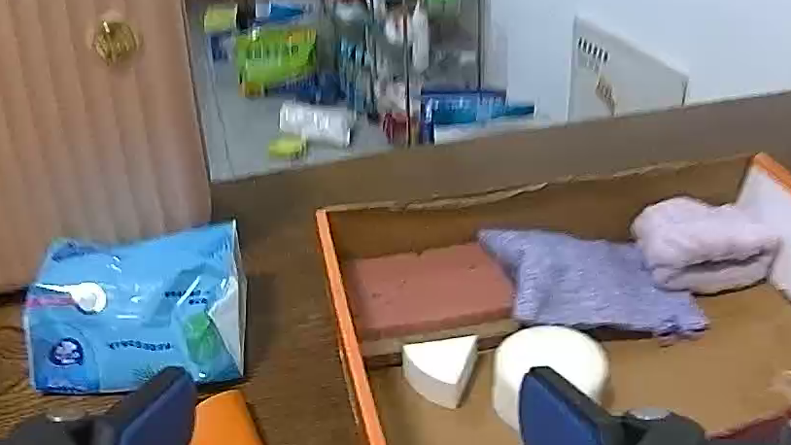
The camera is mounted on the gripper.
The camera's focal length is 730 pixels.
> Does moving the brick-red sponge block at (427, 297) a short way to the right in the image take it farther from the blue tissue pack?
yes
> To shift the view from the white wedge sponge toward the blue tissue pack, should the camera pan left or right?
left
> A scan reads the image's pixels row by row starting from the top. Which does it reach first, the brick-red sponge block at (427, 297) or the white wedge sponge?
the brick-red sponge block
